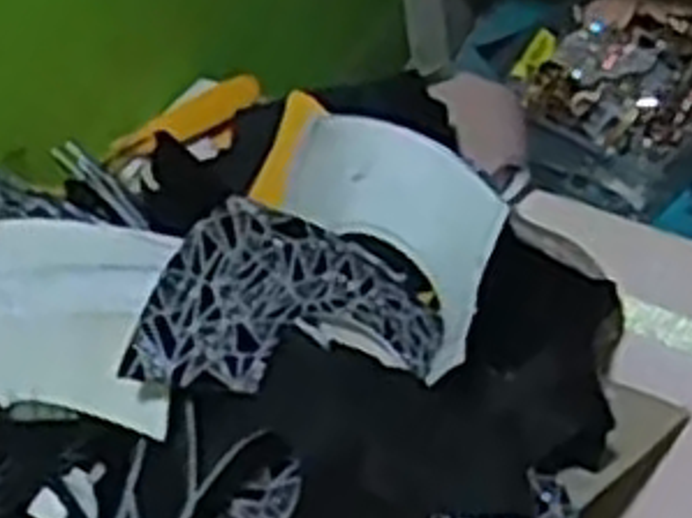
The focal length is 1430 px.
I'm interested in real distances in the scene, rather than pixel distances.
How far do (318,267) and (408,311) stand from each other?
53 millimetres

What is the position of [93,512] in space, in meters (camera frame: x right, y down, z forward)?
(-0.109, 0.109, 0.637)

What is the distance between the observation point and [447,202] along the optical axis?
68.8 cm

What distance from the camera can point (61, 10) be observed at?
815mm

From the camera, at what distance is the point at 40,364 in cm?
67.1

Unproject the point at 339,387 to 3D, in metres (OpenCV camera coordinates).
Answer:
(-0.002, 0.052, 0.592)

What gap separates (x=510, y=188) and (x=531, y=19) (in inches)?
14.75

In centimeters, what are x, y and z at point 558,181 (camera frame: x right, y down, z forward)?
(15.2, -5.5, 100.5)

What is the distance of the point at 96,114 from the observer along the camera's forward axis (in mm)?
869

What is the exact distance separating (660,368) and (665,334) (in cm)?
2.2

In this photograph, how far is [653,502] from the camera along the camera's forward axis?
2.349 ft

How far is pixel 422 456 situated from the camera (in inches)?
23.30

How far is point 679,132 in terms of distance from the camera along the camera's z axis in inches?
38.53

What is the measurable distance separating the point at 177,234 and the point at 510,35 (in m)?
0.538

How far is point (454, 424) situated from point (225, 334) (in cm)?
10.7

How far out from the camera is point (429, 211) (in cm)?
69.4

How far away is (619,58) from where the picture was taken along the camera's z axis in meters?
1.009
